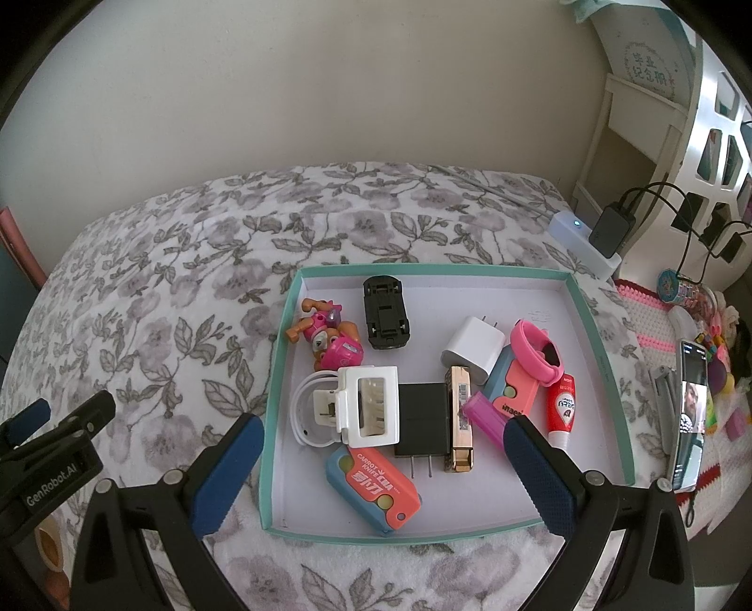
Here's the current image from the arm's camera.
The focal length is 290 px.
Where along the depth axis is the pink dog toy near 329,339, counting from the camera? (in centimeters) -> The camera is 22.3 cm from the pink dog toy near 329,339.
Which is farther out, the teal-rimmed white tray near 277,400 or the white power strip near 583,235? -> The white power strip.
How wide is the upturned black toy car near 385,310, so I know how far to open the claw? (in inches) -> Just about 1.4 in.
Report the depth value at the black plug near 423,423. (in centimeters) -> 19.1 cm or so.
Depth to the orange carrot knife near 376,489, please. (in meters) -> 0.173 m from the camera.
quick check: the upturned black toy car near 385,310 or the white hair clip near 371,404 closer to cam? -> The nearer one is the white hair clip.
